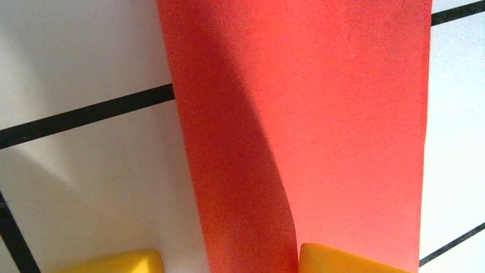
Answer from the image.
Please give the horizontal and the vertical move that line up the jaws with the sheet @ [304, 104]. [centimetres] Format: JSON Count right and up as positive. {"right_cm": 2.3, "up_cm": 4.0}
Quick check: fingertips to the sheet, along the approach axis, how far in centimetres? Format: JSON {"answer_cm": 1.9}
